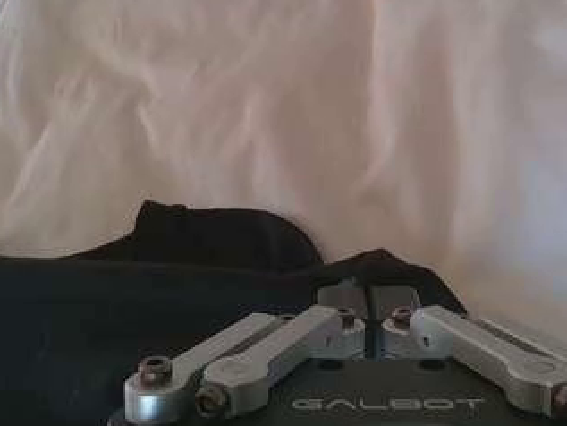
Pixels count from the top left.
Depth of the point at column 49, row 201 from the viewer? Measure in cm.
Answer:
~49.4cm
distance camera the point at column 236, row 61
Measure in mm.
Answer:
~459mm
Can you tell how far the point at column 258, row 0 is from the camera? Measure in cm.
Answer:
~48.2cm
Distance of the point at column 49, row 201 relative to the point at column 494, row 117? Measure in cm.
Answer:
~31.7cm
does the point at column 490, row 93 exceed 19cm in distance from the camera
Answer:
Yep
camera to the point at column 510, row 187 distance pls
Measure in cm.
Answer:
~29.4cm
